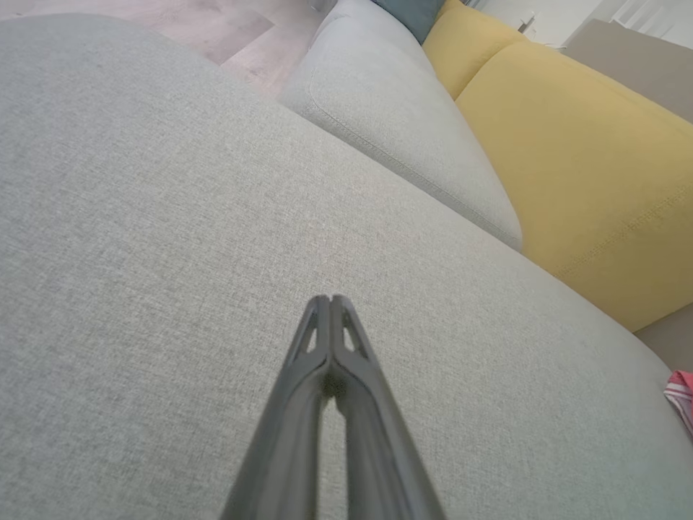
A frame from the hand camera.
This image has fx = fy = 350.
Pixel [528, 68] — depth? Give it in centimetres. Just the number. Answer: 118.9
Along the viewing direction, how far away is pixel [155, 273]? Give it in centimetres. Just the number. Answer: 17.3
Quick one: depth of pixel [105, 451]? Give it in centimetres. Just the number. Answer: 12.2
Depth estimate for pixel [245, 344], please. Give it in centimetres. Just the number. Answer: 17.6
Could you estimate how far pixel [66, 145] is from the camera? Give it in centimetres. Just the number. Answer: 19.5
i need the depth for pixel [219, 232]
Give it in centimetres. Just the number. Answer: 21.2
